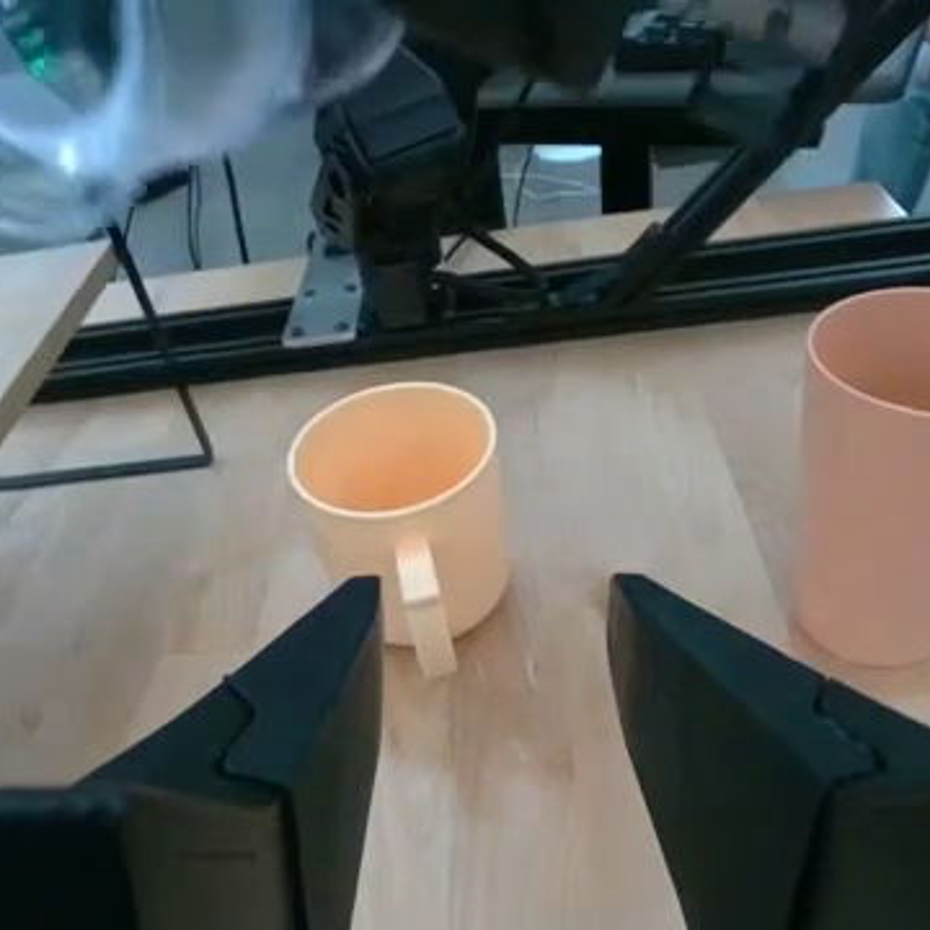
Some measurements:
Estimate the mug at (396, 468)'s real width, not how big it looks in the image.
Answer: approximately 7.5 cm
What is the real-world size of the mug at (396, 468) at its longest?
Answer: approximately 11.2 cm
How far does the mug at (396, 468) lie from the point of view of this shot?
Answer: approximately 38.2 cm
